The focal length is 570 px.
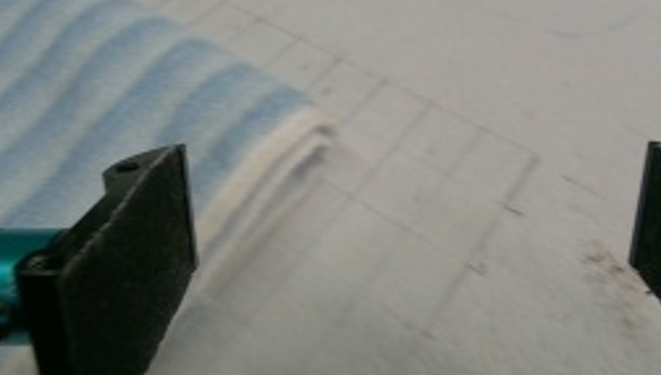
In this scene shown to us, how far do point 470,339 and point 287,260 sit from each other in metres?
0.053

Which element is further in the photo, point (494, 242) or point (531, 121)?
point (531, 121)

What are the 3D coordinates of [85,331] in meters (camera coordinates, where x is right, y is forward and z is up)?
(-0.029, 0.070, -0.017)

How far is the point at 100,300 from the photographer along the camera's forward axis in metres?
0.073

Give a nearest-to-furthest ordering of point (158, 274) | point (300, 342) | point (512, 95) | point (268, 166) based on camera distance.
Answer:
1. point (158, 274)
2. point (300, 342)
3. point (268, 166)
4. point (512, 95)

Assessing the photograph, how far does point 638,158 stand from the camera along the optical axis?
17.9 cm

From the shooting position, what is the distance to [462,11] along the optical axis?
224mm

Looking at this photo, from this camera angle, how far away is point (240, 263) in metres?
0.161

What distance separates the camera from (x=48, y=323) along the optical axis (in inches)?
2.61

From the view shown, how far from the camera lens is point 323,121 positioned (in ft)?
0.601

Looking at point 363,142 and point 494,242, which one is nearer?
point 494,242

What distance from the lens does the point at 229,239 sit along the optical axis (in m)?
0.165

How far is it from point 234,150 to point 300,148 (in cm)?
2.0

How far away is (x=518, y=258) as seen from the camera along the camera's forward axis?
159 millimetres

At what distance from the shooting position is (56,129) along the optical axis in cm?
18.8

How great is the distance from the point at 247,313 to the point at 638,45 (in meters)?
0.175

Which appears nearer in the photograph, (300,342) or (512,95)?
(300,342)

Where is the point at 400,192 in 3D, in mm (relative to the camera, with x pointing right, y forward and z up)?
(21, 173, -1)

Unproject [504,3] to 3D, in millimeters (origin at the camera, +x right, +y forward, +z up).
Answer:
(72, 227, 75)

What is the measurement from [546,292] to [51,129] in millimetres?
160

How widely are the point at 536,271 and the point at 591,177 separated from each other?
4.1cm

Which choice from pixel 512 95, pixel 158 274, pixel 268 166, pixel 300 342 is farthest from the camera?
pixel 512 95

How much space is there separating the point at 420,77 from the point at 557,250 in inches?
3.08
